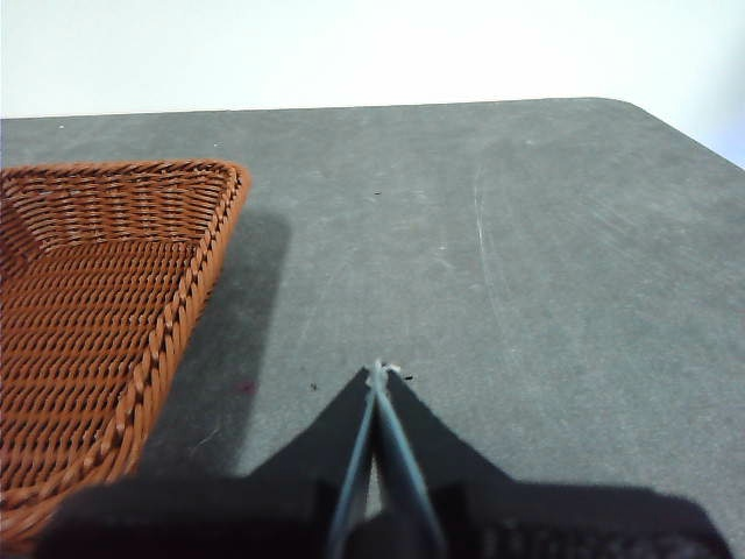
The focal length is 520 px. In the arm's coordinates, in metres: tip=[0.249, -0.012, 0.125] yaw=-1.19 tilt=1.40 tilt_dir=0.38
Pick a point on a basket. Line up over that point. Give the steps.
Basket: pixel (105, 302)
Going straight down, the gripper lands: below the picture
Gap right in the picture ≈ -0.176 m
Gap up in the picture ≈ 0.181 m
Picture right, in the arm's axes = (cos(yaw), sin(yaw)) = (cos(-1.19), sin(-1.19)) = (0.372, -0.928)
Picture up, in the arm's axes = (-sin(yaw), cos(yaw)) = (0.928, 0.372)
Move = gap right × picture right + gap up × picture up = -0.176 × (0.372, -0.928) + 0.181 × (0.928, 0.372) = (0.102, 0.231) m
Target = tip + move = (0.249, -0.012) + (0.102, 0.231) = (0.351, 0.219) m
Length of the move = √(0.102² + 0.231²) = 0.253 m
Lined up to begin with (within 0.02 m)? 0.253 ≥ 0.02, so no
